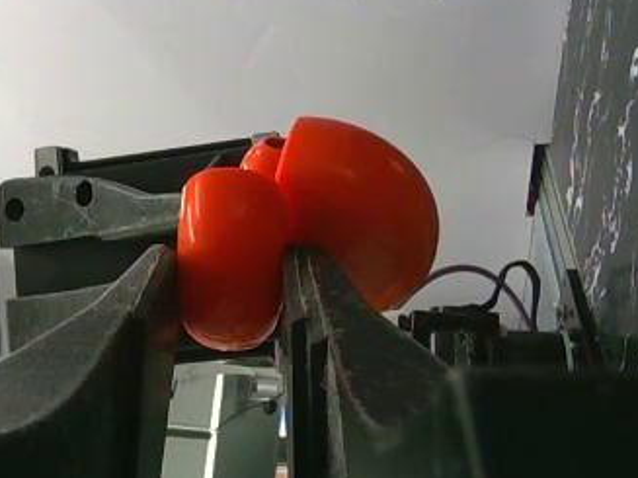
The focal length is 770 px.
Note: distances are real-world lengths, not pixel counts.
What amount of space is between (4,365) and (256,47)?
0.788 metres

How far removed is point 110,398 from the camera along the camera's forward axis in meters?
0.078

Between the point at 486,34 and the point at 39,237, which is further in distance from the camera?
the point at 486,34

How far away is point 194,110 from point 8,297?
2.113 ft

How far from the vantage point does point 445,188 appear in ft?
3.002

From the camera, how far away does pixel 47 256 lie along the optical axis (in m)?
0.256

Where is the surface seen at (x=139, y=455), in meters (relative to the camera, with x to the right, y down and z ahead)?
(-0.021, 0.026, 0.093)

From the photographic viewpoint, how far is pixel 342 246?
144mm

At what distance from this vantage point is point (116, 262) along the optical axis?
247mm

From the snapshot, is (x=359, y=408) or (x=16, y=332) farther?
(x=16, y=332)

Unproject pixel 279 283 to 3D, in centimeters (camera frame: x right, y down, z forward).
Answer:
(-0.7, 0.8, 13.8)

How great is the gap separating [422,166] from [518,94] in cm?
13.7

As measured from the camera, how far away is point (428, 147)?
88.6 cm

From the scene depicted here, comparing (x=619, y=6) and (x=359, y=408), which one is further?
(x=619, y=6)

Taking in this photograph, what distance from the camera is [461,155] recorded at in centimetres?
88.6

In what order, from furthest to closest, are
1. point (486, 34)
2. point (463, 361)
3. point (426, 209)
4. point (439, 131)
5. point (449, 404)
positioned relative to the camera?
point (439, 131)
point (486, 34)
point (463, 361)
point (426, 209)
point (449, 404)

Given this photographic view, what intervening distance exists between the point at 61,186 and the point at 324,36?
62.5 cm

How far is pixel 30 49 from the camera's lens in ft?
2.856

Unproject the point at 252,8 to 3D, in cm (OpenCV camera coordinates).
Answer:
(-7.2, -24.9, 81.2)

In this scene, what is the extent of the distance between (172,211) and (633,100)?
1.360ft

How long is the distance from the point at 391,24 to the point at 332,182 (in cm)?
69.9

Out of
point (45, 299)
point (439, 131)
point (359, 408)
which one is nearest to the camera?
point (359, 408)

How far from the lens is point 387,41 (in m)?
0.816
